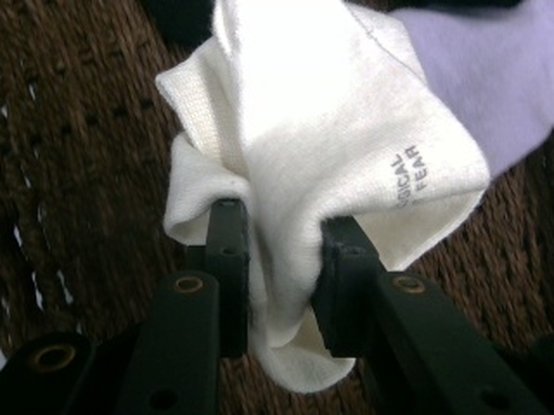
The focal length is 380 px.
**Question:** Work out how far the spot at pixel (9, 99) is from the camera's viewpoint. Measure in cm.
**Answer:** 14.8 centimetres.

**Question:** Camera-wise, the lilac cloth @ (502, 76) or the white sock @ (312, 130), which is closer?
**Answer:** The white sock.

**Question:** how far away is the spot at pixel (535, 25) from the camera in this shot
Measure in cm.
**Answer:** 15.1 centimetres.

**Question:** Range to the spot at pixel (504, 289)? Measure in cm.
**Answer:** 19.7 centimetres.

